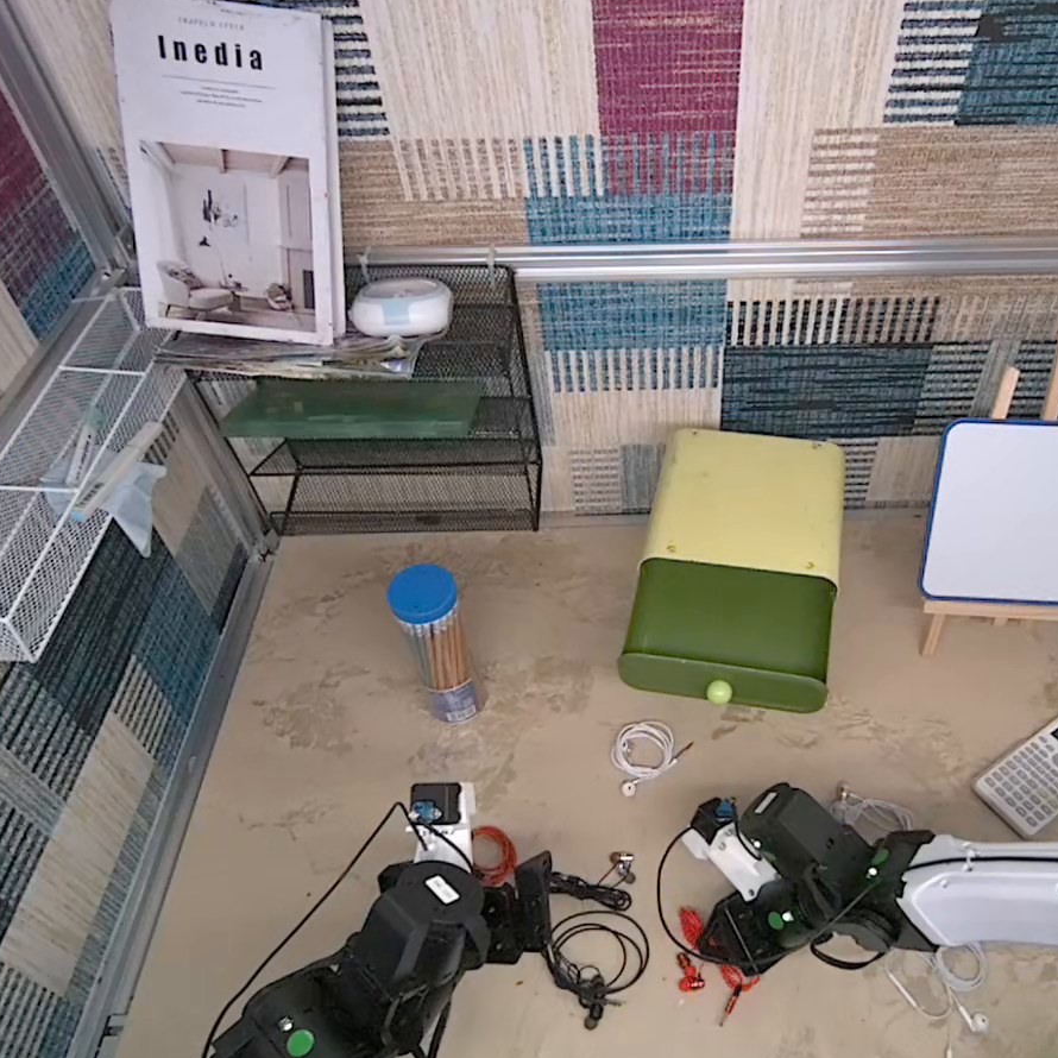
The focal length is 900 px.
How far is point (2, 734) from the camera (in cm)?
78.5
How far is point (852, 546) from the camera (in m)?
1.198
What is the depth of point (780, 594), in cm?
91.1
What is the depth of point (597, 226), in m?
0.949
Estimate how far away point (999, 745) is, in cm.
101.1
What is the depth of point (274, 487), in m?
1.202
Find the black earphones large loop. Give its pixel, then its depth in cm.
(592, 955), 86.7 cm
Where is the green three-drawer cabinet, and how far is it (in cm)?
(734, 596), 91.6 cm
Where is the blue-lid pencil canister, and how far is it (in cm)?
(424, 598), 89.0 cm
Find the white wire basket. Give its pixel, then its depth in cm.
(84, 460), 80.2 cm
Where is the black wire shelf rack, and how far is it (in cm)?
(424, 417), 95.5 cm
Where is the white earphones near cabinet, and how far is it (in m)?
(642, 748), 1.004 m
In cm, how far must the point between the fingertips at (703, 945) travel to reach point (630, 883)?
9.5
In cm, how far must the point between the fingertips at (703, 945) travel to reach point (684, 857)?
10.0
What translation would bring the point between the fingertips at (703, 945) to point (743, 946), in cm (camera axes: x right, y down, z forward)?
3.0, -3.6, -9.7
